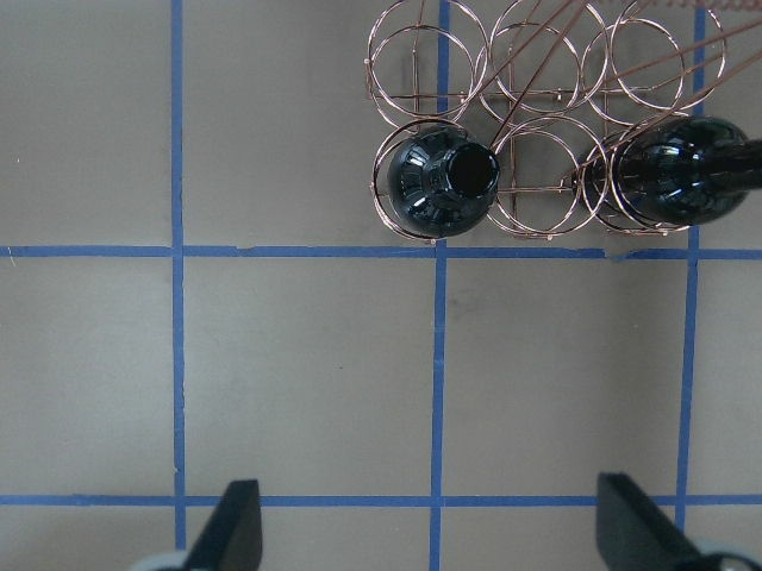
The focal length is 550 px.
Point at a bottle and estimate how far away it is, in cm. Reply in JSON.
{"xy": [443, 175], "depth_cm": 26.5}
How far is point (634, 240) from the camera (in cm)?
51.2
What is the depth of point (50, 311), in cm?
51.0
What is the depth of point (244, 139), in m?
0.502
